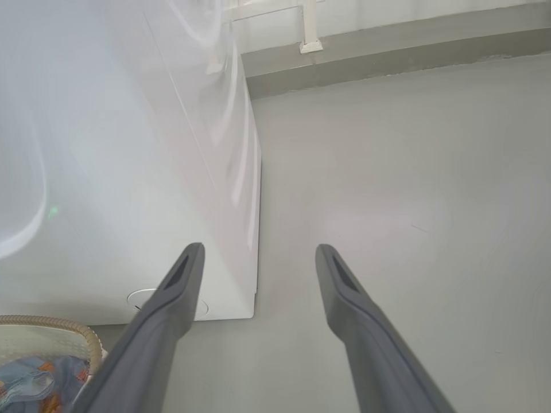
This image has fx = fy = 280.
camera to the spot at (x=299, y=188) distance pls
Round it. 0.57 m
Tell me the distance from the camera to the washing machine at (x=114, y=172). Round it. 0.19 m
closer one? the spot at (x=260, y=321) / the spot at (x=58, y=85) the spot at (x=58, y=85)
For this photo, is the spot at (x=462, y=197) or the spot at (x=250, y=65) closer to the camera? the spot at (x=462, y=197)
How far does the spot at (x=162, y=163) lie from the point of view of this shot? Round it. 0.18 m
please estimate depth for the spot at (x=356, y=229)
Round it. 0.48 m
